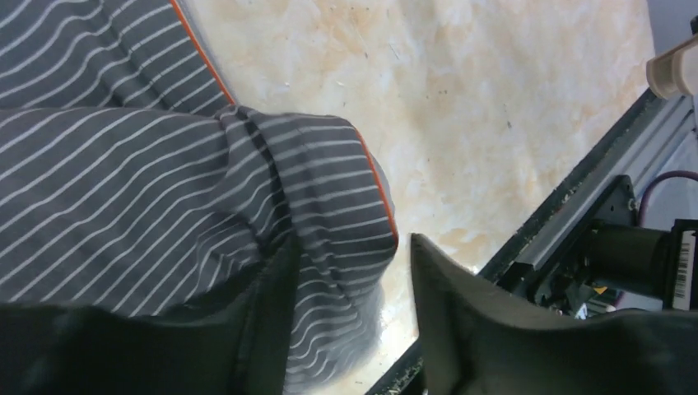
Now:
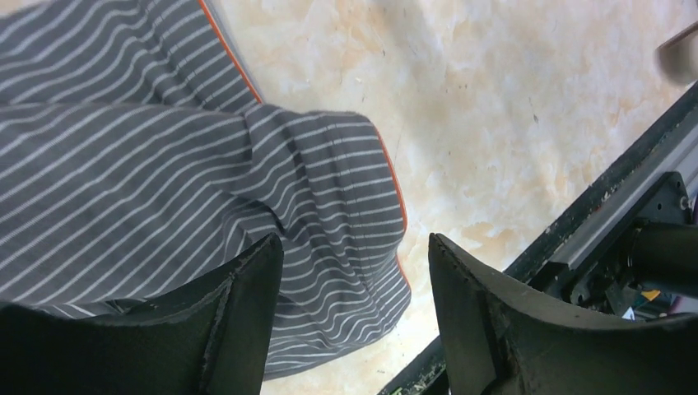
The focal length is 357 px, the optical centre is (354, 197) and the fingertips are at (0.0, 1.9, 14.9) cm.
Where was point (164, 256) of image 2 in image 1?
[131, 282]
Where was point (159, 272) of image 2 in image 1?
[126, 300]
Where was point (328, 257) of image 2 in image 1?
[312, 280]
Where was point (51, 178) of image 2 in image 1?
out of view
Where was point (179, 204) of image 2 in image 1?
[145, 224]
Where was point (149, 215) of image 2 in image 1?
[112, 239]
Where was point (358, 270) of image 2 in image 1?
[346, 294]
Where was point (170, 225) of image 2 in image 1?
[136, 248]
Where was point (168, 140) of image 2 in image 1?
[133, 147]
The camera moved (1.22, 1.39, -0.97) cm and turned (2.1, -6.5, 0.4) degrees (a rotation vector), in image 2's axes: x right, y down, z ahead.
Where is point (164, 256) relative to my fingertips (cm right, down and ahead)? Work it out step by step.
In image 1: (131, 282)
Lens distortion: small
Corrected for the turn = (131, 282) rotated by (-2.1, 6.5, -0.4) degrees = (183, 292)
Parallax in y = 292 - 256 = 36 px
Pixels from centre = 292 - 197 = 95 px
Depth = (focal length · move down - pixels from centre · move ahead) / parallax = (357 · 1.39 - 95 · (-0.97)) / 36 = (496.23 - (-92.15)) / 36 = 588.38 / 36 = 16.3 cm
Right of the camera = (x - centre x) · depth / focal length = (164 - 354) · 16.3 / 357 = -8.7 cm
Down from the camera = (y - centre y) · depth / focal length = (256 - 197) · 16.3 / 357 = 2.7 cm
From the fingertips = (right, down, depth) - fingertips = (-8.7, 2.7, 16.3) - (0.0, 1.9, 14.9) = (-8.7, 0.8, 1.4) cm
If I closed now, would that point be between the fingertips? no
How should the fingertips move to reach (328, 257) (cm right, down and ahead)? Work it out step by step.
In image 1: (312, 280)
Lens distortion: small
Corrected for the turn = (312, 280) rotated by (-2.1, 6.5, -0.4) degrees = (353, 293)
Parallax in y = 293 - 257 = 36 px
Pixels from centre = 293 - 197 = 96 px
Depth = (focal length · move down - pixels from centre · move ahead) / parallax = (357 · 1.39 - 96 · (-0.97)) / 36 = (496.23 - (-93.12)) / 36 = 589.35 / 36 = 16.4 cm
Right of the camera = (x - centre x) · depth / focal length = (328 - 354) · 16.4 / 357 = -1.2 cm
Down from the camera = (y - centre y) · depth / focal length = (257 - 197) · 16.4 / 357 = 2.8 cm
From the fingertips = (right, down, depth) - fingertips = (-1.2, 2.8, 16.4) - (0.0, 1.9, 14.9) = (-1.2, 0.9, 1.5) cm
If I closed now, would that point be between the fingertips? maybe
